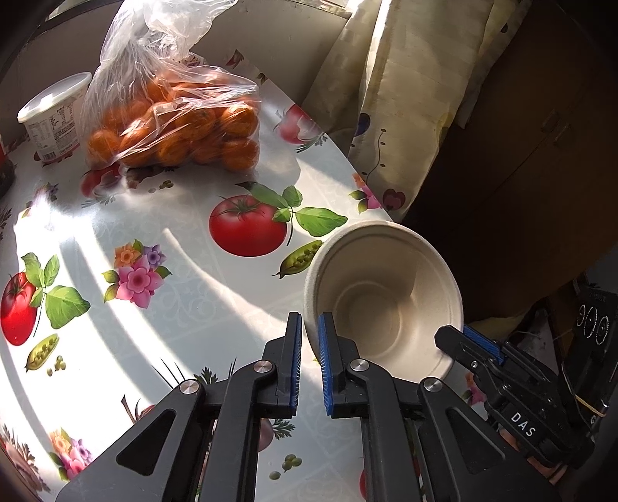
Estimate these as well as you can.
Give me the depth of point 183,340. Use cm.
13.8
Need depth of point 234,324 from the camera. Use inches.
6.2
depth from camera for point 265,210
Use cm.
21.6
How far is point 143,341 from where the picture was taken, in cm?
12.7
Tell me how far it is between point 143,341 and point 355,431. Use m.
0.166
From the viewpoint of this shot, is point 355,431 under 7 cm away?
No
